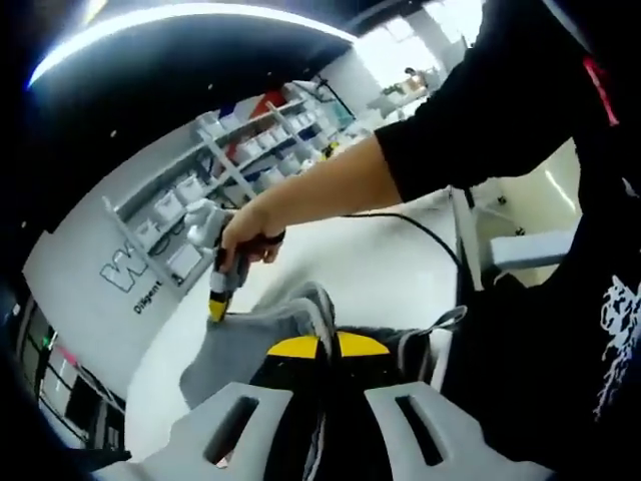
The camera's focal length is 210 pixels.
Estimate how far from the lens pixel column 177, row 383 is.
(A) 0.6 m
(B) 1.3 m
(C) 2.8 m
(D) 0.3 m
(D)

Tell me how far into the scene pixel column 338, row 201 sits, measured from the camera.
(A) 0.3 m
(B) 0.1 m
(A)

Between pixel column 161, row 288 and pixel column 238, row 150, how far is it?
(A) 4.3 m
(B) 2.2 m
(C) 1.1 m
(B)

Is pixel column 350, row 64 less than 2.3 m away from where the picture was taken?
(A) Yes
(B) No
(B)

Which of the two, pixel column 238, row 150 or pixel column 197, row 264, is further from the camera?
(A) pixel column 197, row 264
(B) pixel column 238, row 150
(B)

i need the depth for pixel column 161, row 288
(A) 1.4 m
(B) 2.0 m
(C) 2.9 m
(B)

